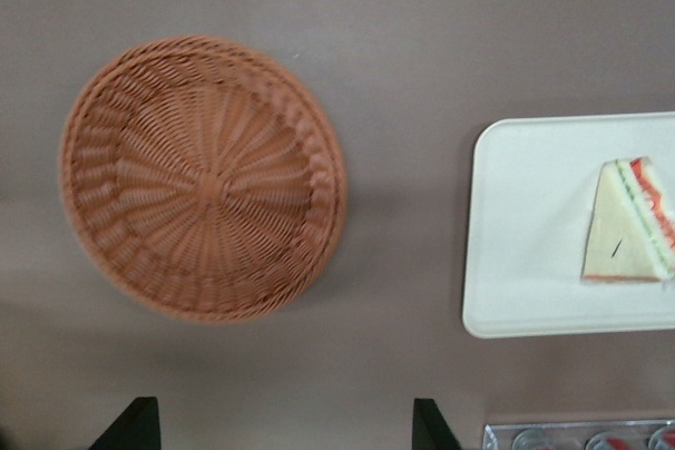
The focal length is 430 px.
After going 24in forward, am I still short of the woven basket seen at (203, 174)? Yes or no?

No

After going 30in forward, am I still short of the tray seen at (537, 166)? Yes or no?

No

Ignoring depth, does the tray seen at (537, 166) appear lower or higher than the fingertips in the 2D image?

Higher

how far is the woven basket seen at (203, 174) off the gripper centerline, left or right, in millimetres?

Left by 116mm

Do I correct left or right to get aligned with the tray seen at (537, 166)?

Right

